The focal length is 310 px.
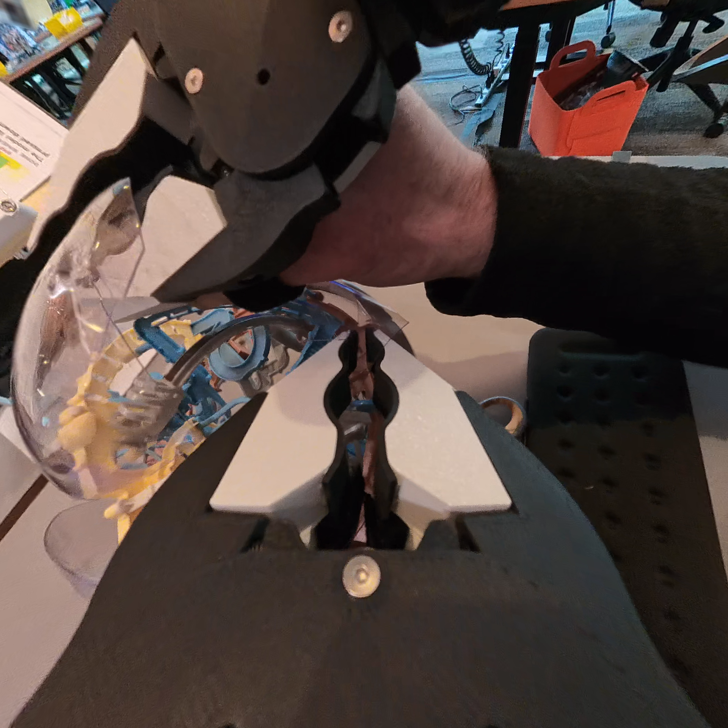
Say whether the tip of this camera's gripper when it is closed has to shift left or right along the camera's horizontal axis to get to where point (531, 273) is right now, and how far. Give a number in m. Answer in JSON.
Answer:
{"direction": "right", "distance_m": 0.075}

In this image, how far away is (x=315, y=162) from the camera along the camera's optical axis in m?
0.08

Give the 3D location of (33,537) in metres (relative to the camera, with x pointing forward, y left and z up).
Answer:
(0.308, 0.333, -0.175)

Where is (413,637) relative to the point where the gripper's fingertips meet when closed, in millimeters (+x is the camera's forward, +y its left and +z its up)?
(-109, -7, -54)

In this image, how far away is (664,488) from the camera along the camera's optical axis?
0.19 meters

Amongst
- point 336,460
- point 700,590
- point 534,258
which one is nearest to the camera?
point 336,460

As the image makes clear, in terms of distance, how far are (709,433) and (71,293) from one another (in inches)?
14.79

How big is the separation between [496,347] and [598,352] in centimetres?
7.7

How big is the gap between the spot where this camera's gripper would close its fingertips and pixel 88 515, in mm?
358

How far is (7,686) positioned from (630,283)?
52.2 cm

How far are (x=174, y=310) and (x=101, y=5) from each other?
3.07m

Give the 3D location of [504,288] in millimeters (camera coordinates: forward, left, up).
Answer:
(143, -66, 35)

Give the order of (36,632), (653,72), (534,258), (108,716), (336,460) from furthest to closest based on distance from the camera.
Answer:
1. (653,72)
2. (36,632)
3. (534,258)
4. (336,460)
5. (108,716)

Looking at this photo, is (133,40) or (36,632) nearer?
(133,40)

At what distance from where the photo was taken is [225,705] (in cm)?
3.8

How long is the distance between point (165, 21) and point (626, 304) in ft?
0.68

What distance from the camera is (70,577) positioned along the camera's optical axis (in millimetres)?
278

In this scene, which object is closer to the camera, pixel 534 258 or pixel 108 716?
pixel 108 716

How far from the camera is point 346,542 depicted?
0.12 meters

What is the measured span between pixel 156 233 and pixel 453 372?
0.818 feet

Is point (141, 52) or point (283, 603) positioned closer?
point (283, 603)

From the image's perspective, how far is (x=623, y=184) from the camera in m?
0.14

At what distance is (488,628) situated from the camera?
4.4 cm

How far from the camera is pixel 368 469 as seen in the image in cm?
12.7

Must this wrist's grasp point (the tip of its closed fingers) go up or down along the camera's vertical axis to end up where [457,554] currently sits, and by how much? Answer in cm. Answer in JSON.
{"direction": "down", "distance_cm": 4.8}

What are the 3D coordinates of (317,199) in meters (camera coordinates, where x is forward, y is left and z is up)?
(0.077, 0.012, 0.042)

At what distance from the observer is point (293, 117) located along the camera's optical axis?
7.2 cm
